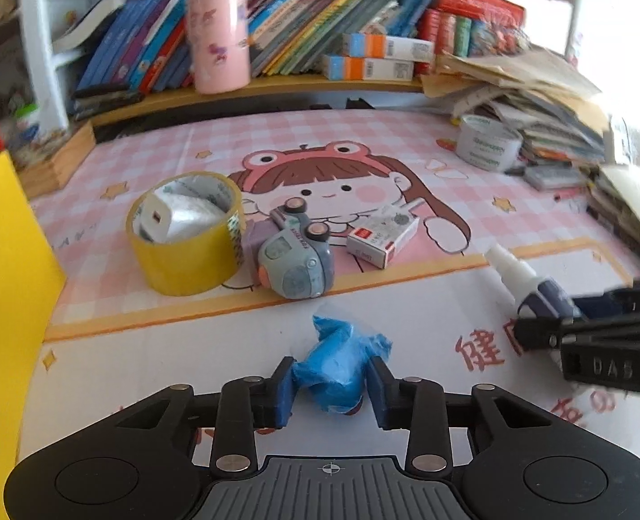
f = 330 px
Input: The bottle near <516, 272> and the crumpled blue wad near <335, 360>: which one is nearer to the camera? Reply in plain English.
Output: The crumpled blue wad.
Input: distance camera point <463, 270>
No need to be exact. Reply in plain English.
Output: Approximately 9 inches.
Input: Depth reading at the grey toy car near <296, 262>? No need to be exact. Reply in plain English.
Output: Maybe 7 inches.
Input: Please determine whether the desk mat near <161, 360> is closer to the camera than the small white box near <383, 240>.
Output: Yes
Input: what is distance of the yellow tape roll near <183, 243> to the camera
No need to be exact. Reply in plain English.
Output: Roughly 7 inches from the viewpoint.
